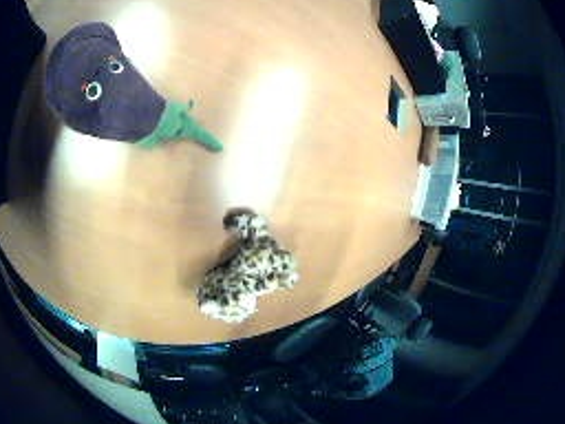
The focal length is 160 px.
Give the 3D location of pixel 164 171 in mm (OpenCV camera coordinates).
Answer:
(-133, -37, 155)

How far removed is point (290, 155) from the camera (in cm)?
23.2

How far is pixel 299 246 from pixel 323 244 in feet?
0.219

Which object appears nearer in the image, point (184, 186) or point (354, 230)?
point (184, 186)

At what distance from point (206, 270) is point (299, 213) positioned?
17.0cm

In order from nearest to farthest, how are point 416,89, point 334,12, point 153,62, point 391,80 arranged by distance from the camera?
point 153,62, point 334,12, point 391,80, point 416,89

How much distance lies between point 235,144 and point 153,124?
101 millimetres

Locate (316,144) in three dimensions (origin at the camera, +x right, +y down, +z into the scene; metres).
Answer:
(0.058, -0.108, 0.251)

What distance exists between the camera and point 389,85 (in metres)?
0.328

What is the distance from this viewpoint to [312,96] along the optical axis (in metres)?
0.213

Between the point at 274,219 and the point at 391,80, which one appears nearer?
the point at 274,219

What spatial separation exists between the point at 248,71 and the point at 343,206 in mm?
307

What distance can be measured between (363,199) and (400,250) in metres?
0.636

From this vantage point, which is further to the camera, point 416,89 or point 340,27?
point 416,89

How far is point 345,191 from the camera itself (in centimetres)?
33.2

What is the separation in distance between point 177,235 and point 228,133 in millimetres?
145

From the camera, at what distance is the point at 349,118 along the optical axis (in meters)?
0.273

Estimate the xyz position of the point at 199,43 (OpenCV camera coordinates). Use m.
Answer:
(-0.100, -0.188, 0.107)

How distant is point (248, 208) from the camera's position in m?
0.228

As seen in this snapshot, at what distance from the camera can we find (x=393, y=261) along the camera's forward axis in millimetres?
761

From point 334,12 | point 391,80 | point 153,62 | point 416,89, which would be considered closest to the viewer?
point 153,62

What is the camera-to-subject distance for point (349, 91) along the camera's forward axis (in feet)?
0.827

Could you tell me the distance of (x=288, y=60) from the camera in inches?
6.68
